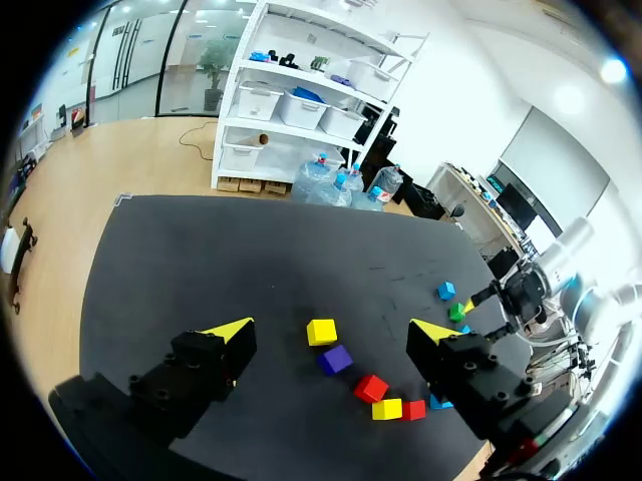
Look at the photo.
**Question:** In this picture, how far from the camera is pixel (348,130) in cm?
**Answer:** 147.1 cm

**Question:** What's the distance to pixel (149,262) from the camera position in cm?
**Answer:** 23.2 cm

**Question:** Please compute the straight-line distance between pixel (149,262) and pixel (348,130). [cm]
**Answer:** 159.6 cm

